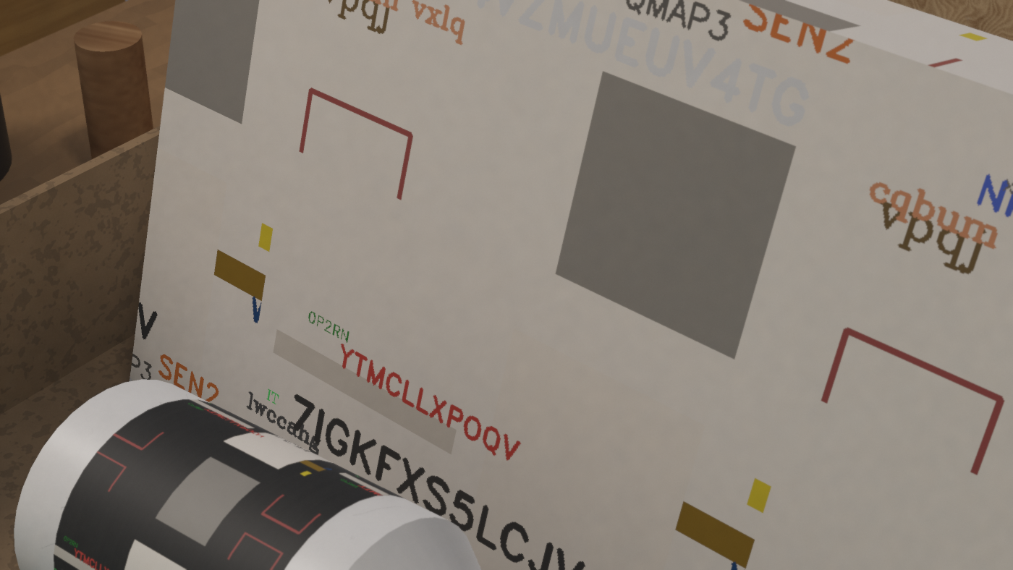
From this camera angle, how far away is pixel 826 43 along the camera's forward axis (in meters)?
0.335

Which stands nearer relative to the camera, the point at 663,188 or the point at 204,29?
the point at 663,188

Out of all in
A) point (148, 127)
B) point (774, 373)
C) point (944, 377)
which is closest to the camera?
point (944, 377)

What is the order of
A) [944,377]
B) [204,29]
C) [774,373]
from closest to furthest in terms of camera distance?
[944,377], [774,373], [204,29]

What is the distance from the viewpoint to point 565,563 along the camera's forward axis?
408 millimetres

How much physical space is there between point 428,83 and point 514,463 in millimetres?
102

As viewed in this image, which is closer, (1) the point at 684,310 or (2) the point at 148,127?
(1) the point at 684,310

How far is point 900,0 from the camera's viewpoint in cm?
78.2

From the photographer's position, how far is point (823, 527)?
1.180 ft

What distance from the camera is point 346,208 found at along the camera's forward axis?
1.407 feet

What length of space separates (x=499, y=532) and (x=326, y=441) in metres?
0.063

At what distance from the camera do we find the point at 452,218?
0.407 m

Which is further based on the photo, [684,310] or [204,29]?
[204,29]

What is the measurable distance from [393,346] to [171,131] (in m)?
0.100

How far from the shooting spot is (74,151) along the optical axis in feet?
2.149

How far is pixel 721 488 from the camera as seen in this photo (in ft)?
1.228

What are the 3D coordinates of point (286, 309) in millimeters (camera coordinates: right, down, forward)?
(-63, 7, 451)

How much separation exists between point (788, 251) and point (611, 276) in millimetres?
48

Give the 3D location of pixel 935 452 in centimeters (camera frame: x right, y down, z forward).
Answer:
(9.3, 3.6, 33.9)

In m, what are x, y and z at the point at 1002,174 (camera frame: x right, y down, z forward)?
(0.101, -0.022, 0.318)

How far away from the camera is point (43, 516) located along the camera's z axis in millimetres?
362

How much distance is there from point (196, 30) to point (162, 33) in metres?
0.307

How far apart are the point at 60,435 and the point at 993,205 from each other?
8.54 inches
